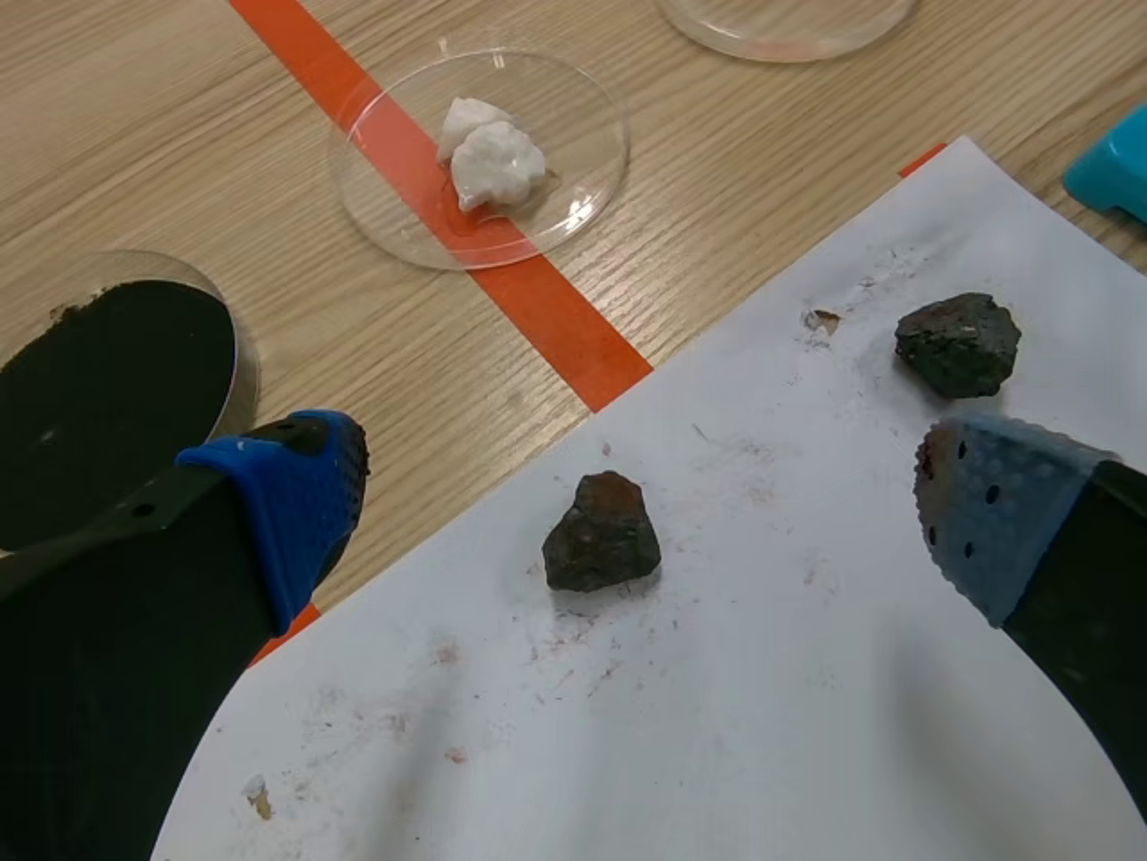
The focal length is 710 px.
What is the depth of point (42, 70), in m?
0.252
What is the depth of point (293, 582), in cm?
9.3
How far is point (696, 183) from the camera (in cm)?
20.7
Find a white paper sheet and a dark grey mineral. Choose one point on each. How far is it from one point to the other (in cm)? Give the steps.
White paper sheet: at (802, 698), depth ~ 14.8 cm
Dark grey mineral: at (957, 341), depth ~ 16.2 cm
Gap across the image ~ 8.7 cm
Depth gap = 16.2 - 14.8 = 1.4 cm
Distance = sqrt(gap across the image**2 + depth gap**2) = sqrt(8.7**2 + 1.4**2) = 8.8 cm
